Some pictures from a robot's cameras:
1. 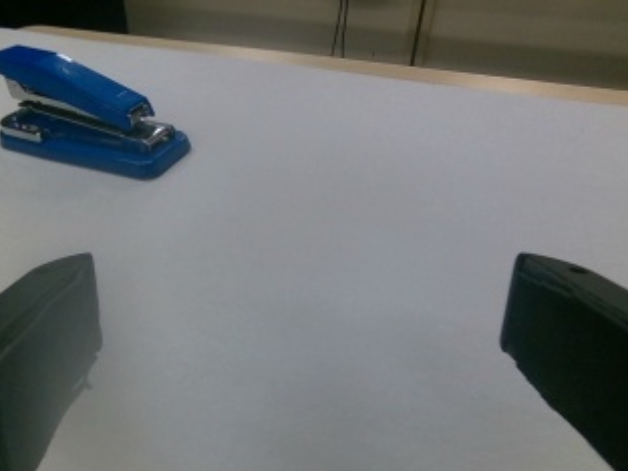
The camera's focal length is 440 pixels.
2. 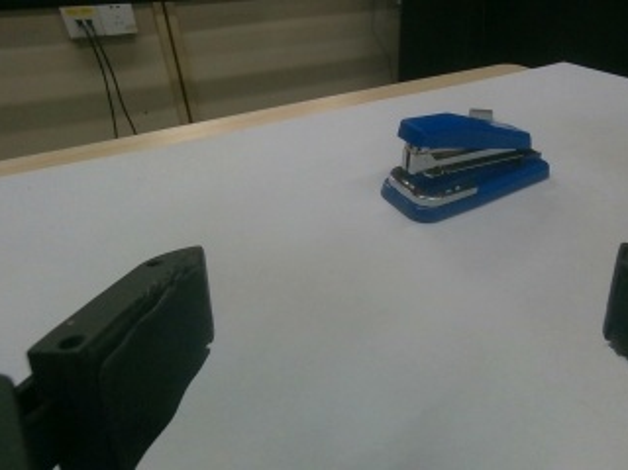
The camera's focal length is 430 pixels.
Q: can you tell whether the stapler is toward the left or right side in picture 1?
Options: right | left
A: left
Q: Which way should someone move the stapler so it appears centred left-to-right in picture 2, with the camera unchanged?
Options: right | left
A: left
